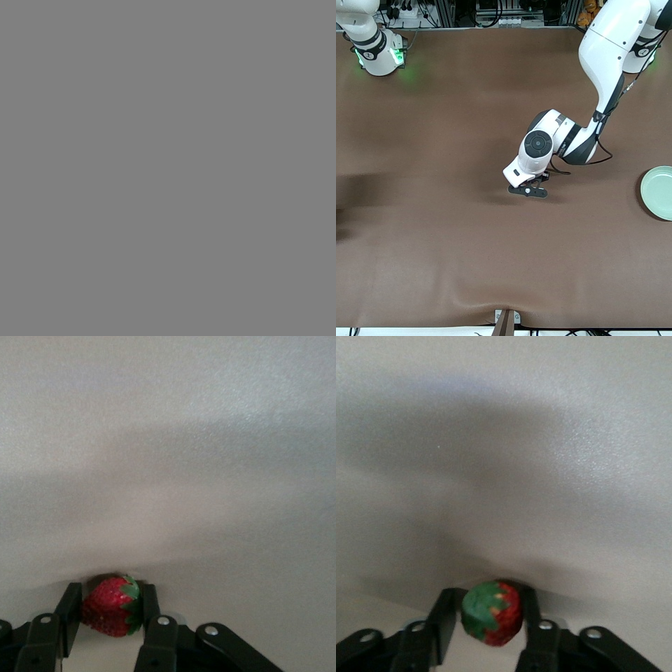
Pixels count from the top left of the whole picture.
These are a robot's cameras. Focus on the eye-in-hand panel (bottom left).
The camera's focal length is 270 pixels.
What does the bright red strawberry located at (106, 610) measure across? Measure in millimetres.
32 mm
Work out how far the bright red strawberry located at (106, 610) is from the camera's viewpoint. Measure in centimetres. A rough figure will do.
13 cm
